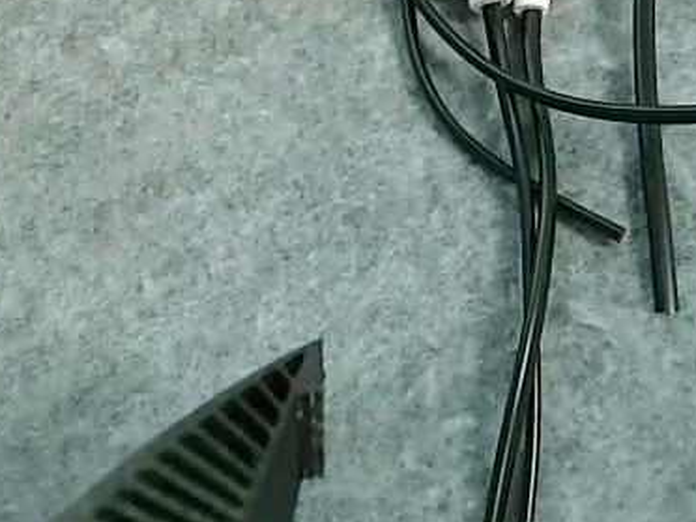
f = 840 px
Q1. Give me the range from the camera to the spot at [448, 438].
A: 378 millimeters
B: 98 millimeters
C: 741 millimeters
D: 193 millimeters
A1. D

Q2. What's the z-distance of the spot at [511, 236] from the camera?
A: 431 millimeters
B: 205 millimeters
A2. B

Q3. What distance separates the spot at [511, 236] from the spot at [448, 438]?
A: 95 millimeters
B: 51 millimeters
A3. B

